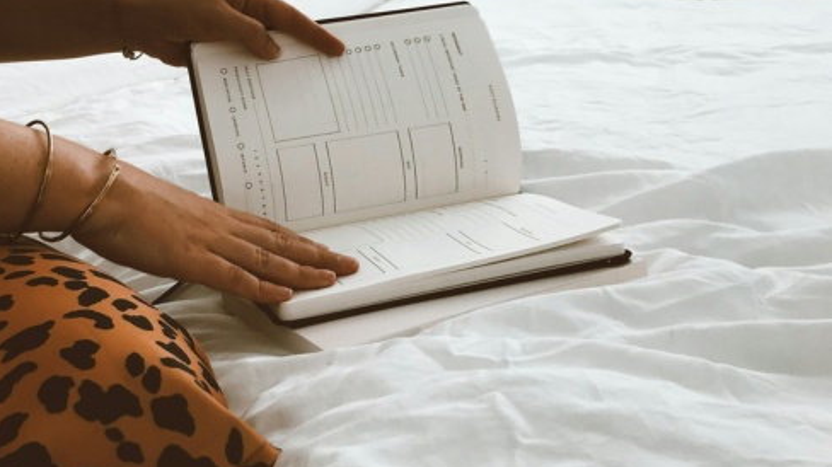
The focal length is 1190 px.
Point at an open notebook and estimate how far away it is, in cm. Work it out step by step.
Pixel: (382, 154)
Endpoints: (191, 75), (611, 229)
Apparent size = √((611 - 191)² + (229 - 75)²) = 447 px
True size ≈ 26.4 cm
Depth = focal length · true size / apparent size = 1190 · 26.4 / 447 = 70.3 cm
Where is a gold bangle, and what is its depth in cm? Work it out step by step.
Pixel: (43, 183)
Endpoints: (17, 239), (50, 130)
Apparent size = √((50 - 17)² + (239 - 130)²) = 114 px
True size ≈ 5.6 cm
Depth = focal length · true size / apparent size = 1190 · 5.6 / 114 = 58.5 cm
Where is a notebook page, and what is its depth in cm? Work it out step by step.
Pixel: (445, 244)
Endpoints: (275, 309), (616, 220)
Apparent size = √((616 - 275)² + (309 - 220)²) = 352 px
True size ≈ 19.2 cm
Depth = focal length · true size / apparent size = 1190 · 19.2 / 352 = 64.9 cm
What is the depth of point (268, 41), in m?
0.717
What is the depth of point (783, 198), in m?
0.729
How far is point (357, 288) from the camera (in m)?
0.604
